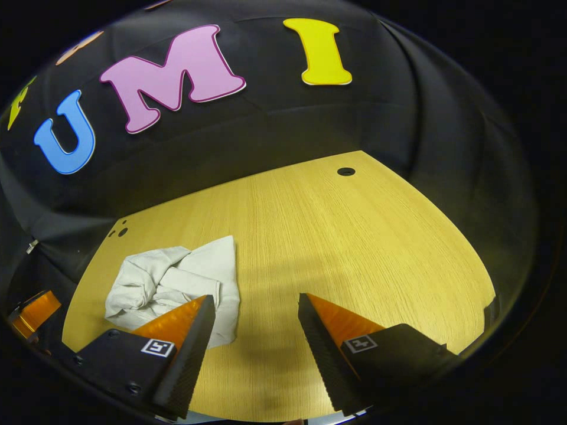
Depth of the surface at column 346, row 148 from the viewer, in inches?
24.8 in
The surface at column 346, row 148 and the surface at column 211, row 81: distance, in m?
0.509 m
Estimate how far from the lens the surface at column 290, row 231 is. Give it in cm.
39.3 cm
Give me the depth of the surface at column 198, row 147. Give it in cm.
50.1 cm
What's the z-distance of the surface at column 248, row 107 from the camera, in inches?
17.5 in
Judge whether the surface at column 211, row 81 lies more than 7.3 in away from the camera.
yes
